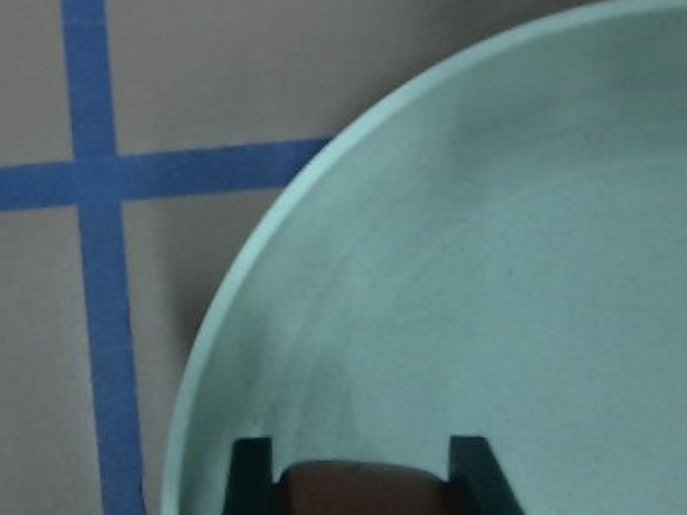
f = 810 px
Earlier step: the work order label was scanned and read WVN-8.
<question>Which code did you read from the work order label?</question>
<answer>The work order label read WVN-8.</answer>
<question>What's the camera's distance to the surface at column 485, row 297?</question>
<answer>About 171 millimetres</answer>
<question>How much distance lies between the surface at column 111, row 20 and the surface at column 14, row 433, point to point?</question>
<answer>About 94 millimetres</answer>
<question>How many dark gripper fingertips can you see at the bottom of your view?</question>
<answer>I can see two dark fingertips.</answer>
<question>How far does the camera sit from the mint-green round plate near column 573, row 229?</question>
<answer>About 169 millimetres</answer>
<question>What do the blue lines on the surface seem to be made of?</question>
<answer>They seem to be made of adhesive tape.</answer>
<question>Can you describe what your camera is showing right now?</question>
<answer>I see part of a pale green round dish on a greyish surface marked with crossing blue strips, with dark gripper fingers and a reddish-brown object at the bottom edge.</answer>
